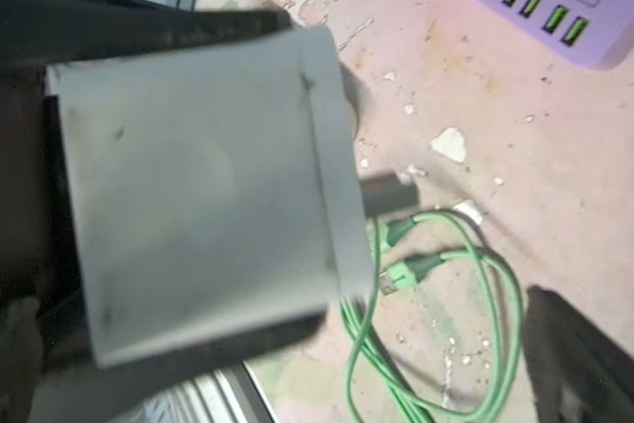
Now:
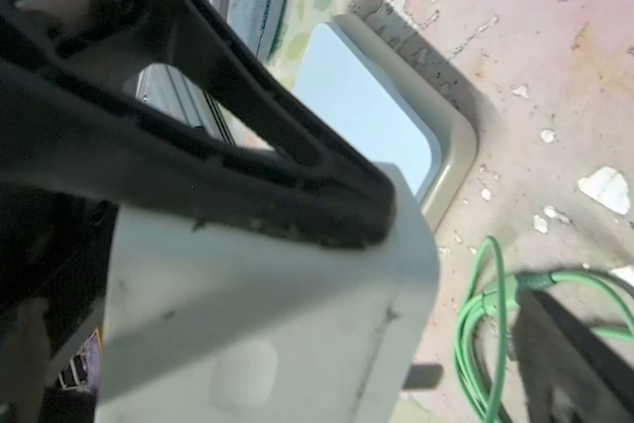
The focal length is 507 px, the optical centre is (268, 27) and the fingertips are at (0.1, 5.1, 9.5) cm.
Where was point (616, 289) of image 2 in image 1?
[458, 220]
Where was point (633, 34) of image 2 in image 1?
[465, 26]
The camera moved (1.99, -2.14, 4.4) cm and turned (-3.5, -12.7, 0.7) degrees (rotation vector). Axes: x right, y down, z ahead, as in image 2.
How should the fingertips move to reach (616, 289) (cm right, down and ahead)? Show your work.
Same point in image 1: (458, 220)
Lens distortion: small
Without the rotation = (458, 220) rotated by (3.5, 12.7, -0.7) degrees = (597, 202)
Shift in y = 202 - 289 = -87 px
Pixels from centre = 202 - 27 = 175 px
Depth = (focal length * move down - pixels from centre * move ahead) / shift = (507 * (-2.14) - 175 * 4.4) / (-87) = (-1084.98 - 770) / (-87) = -1854.98 / (-87) = 21.3 cm
Right of the camera: about 14.6 cm
Down from the camera: about 10.3 cm
From the fingertips = (right, down, depth) - fingertips = (14.6, 10.3, 21.3) - (0.1, 5.1, 9.5) = (14.5, 5.2, 11.8) cm
Is that point where the fingertips would close? no
